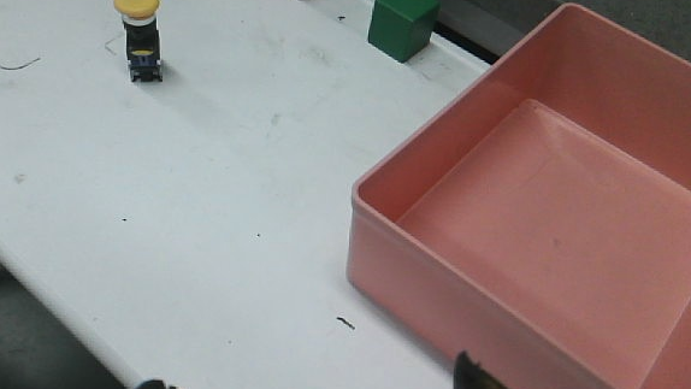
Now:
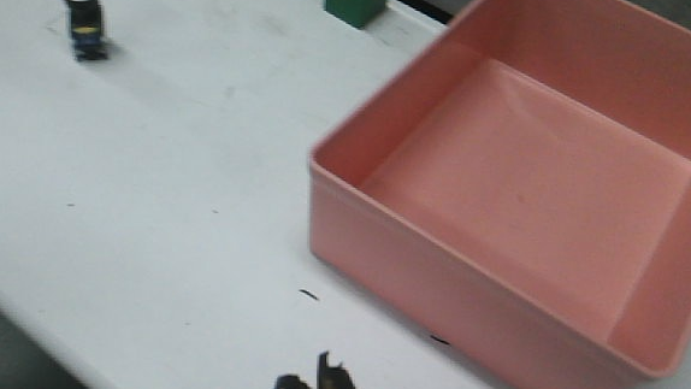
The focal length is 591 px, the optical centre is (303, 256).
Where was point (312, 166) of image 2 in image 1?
[355, 200]
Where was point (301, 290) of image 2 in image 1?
[338, 318]
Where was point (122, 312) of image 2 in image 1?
[165, 328]
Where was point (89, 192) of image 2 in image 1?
[139, 210]
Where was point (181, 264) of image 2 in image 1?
[222, 285]
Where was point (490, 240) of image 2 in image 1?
[523, 279]
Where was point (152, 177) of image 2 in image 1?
[198, 199]
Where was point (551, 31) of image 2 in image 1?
[594, 76]
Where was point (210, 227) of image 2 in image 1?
[251, 250]
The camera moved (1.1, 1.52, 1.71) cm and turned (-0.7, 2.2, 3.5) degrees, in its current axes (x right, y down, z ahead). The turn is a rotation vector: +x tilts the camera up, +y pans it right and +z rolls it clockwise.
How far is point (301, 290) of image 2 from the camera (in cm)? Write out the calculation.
Same point in image 1: (338, 318)
Lens distortion: small
With the camera's turn undone = (338, 318) rotated by (0.7, -2.2, -3.5) degrees = (319, 309)
Disparity in y = 309 - 290 = 19 px
Pixels from centre = 309 - 256 = 53 px
Depth = (focal length * move down - pixels from centre * move ahead) / disparity = (591 * 1.52 - 53 * 1.71) / 19 = (898.32 - 90.63) / 19 = 807.69 / 19 = 42.5 cm
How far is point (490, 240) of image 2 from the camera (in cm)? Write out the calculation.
Same point in image 1: (523, 279)
Lens distortion: small
With the camera's turn undone = (523, 279) rotated by (0.7, -2.2, -3.5) degrees = (498, 259)
Disparity in y = 259 - 240 = 19 px
Pixels from centre = 259 - 256 = 3 px
Depth = (focal length * move down - pixels from centre * move ahead) / disparity = (591 * 1.52 - 3 * 1.71) / 19 = (898.32 - 5.13) / 19 = 893.19 / 19 = 47.0 cm
